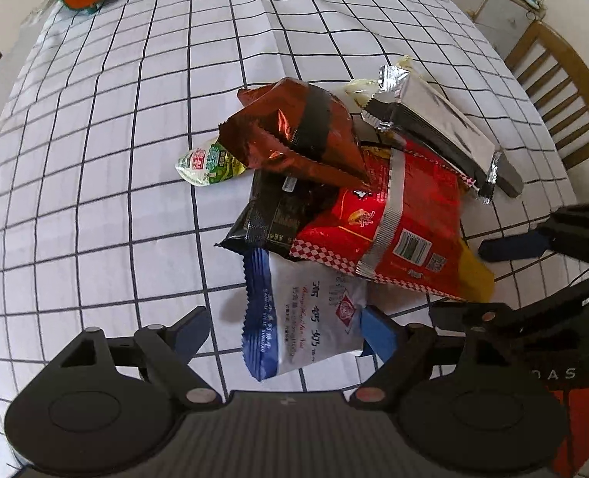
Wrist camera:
Operator: Could you estimate how far pixel (470, 54) is from the camera?
Robot: 0.263m
Operator: Please determine how far apart pixel (320, 402) and pixel (245, 130) are.
Robot: 0.115m
Operator: Which one is deeper in the image, pixel (320, 402) or pixel (275, 186)?
Robot: Pixel (275, 186)
Operator: What depth would a depth sensor at the camera report for pixel (245, 130)?
Robot: 0.127m
Operator: Which lies at a shorter distance from the camera: pixel (97, 115) or pixel (319, 146)?
Robot: Pixel (319, 146)
Operator: Where along the depth axis is pixel (99, 322), counting from the camera?
Robot: 0.151m
Operator: Please estimate how far pixel (97, 115) lies from pixel (275, 186).
Robot: 0.180m
